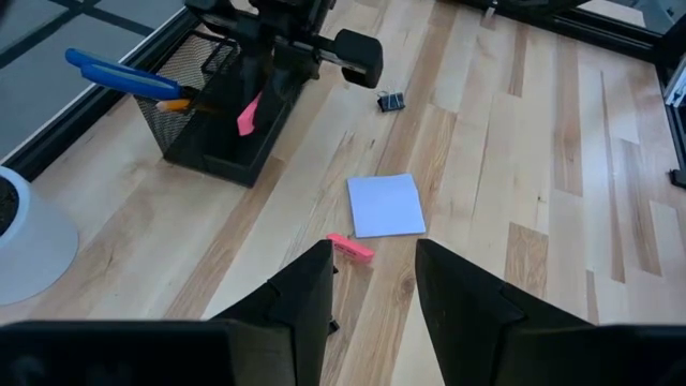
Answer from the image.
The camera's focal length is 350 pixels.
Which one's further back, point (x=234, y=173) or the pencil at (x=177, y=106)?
Point (x=234, y=173) is deeper.
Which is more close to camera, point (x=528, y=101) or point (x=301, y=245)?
I'd say point (x=301, y=245).
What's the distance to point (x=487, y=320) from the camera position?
About 6.2 cm from the camera.
